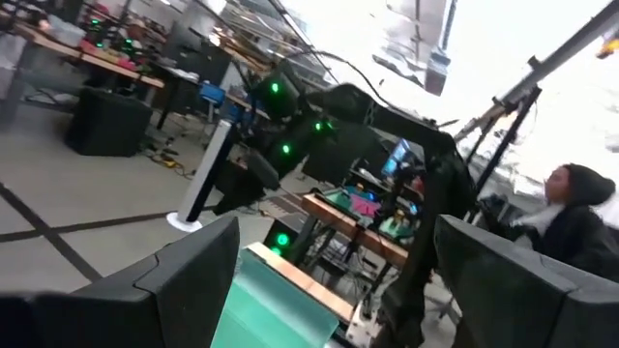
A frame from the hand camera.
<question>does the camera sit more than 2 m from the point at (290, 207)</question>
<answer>Yes.</answer>
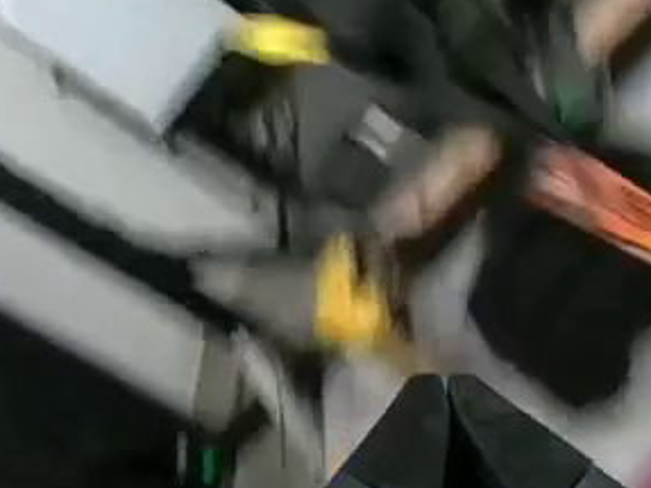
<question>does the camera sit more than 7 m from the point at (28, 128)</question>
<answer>No.</answer>
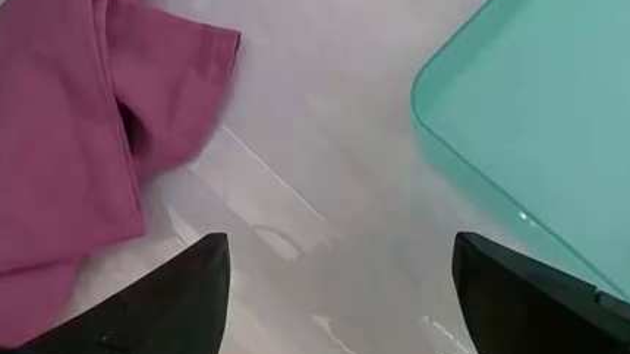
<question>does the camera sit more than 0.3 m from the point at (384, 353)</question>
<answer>No.</answer>
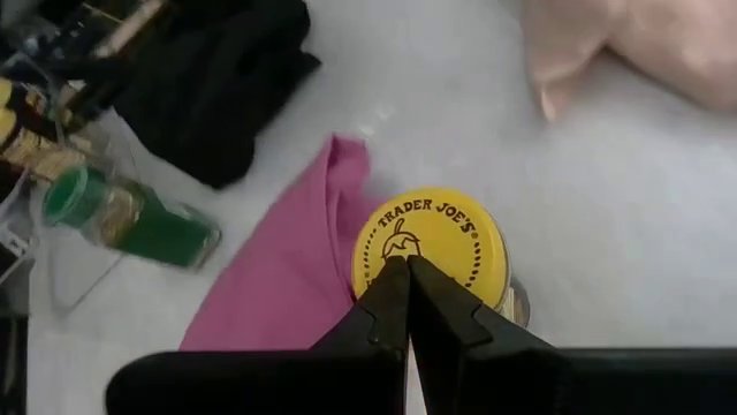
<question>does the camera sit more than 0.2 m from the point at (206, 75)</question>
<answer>Yes.</answer>
